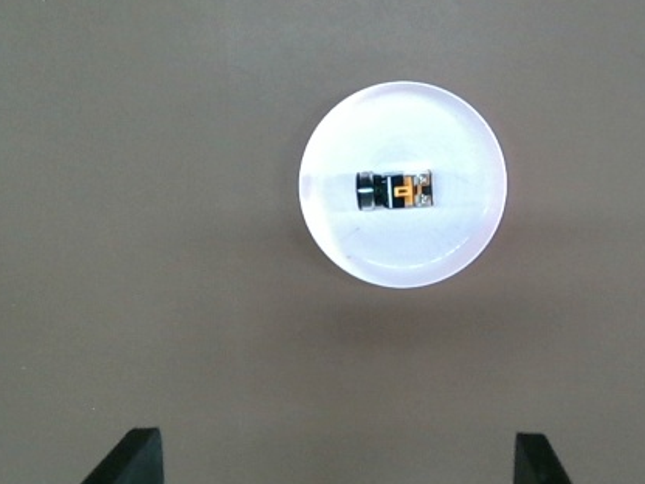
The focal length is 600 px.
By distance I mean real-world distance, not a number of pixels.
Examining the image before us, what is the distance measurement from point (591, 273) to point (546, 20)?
0.23 m

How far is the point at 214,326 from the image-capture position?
1.955 feet

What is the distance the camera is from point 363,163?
1.780ft

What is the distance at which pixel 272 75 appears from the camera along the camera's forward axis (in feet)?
1.76

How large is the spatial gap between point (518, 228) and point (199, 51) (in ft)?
1.08

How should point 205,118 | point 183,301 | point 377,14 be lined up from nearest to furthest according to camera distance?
1. point 377,14
2. point 205,118
3. point 183,301

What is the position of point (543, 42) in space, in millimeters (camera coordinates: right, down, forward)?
(194, -175, 506)

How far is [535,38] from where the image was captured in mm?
505

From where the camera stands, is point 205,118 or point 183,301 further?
point 183,301

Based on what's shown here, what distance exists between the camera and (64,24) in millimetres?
548

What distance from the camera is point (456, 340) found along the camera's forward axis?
573mm

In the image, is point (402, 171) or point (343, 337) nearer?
point (402, 171)

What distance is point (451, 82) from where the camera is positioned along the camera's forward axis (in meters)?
0.52

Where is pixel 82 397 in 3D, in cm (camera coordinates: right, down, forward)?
(-23.7, 15.5, 62.7)

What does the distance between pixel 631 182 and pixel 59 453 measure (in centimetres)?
62.5

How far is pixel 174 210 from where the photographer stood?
0.57 m

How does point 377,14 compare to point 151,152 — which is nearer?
point 377,14

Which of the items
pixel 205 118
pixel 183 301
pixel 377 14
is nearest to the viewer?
pixel 377 14

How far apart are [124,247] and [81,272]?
50 mm

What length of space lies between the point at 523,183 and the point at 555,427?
0.25 m

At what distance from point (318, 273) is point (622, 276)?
0.945 feet

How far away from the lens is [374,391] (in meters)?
0.59

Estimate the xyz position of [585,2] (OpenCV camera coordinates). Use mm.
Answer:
(228, -208, 494)
